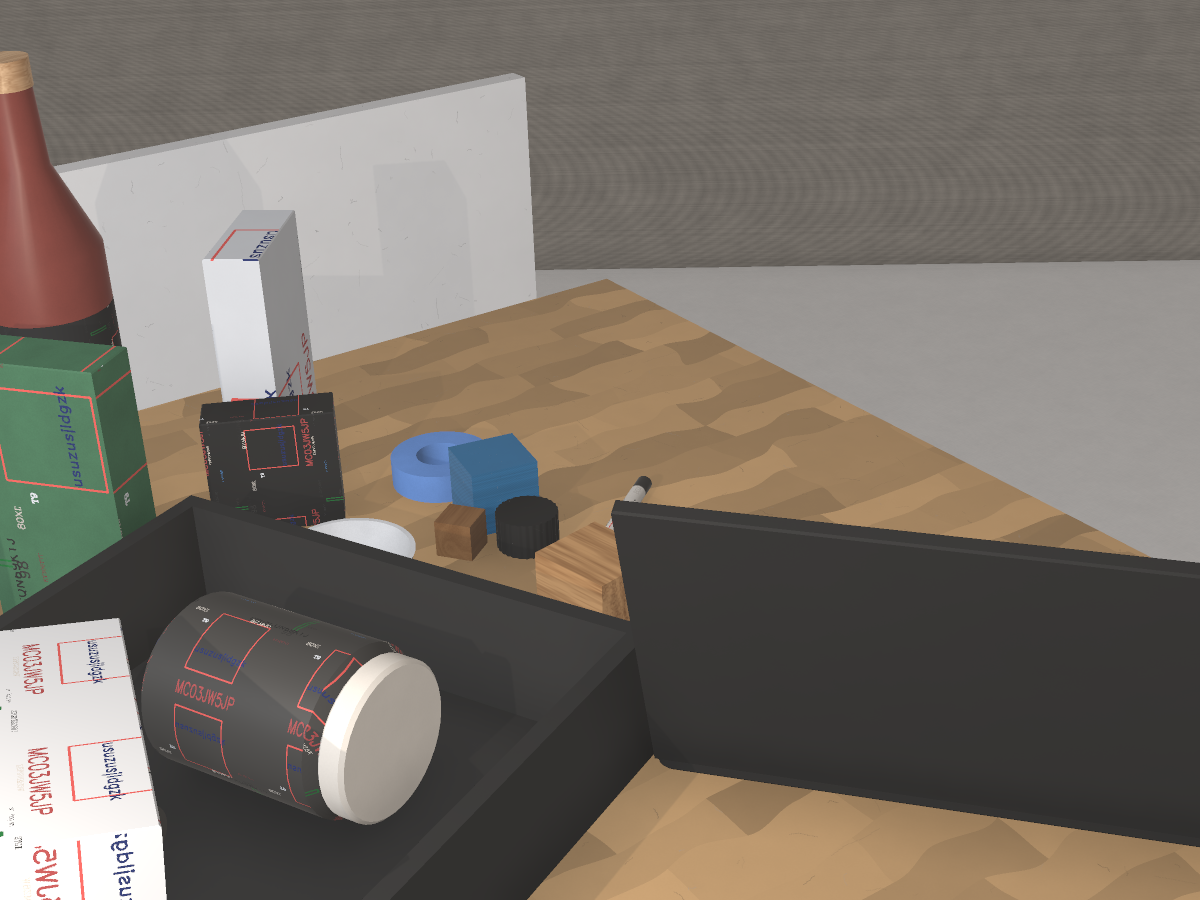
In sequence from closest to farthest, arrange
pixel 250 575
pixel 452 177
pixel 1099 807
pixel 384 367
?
1. pixel 1099 807
2. pixel 250 575
3. pixel 384 367
4. pixel 452 177

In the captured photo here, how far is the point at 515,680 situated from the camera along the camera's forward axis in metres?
0.885

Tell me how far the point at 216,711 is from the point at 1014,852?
0.379 meters

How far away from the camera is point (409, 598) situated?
0.900 m

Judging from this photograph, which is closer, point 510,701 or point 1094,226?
point 510,701

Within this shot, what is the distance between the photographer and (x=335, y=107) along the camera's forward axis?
3.845 meters

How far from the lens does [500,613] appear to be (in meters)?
0.870

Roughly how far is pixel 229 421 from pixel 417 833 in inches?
13.32

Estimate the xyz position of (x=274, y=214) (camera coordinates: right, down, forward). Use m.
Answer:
(-0.212, -0.153, 1.108)

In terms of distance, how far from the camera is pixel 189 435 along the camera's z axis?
1209 millimetres

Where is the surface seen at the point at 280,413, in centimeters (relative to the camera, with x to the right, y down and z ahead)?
(-19.8, -2.3, 105.5)

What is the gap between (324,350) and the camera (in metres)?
1.479

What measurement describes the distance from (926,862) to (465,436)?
0.480 metres

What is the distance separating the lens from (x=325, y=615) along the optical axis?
3.087ft

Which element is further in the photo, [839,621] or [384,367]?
[384,367]

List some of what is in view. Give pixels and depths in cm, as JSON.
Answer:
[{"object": "cap", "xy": [526, 526], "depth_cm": 103.2}]

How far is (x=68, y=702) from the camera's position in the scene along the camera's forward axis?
688 millimetres

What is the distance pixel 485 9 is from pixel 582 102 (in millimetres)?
295
